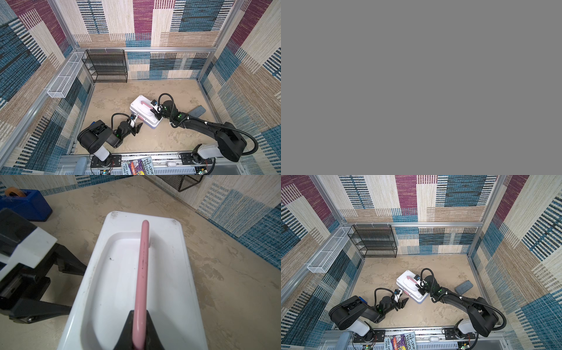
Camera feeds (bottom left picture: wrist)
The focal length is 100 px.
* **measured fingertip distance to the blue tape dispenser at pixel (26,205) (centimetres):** 42.6
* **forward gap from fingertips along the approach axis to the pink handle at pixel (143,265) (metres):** 0.014
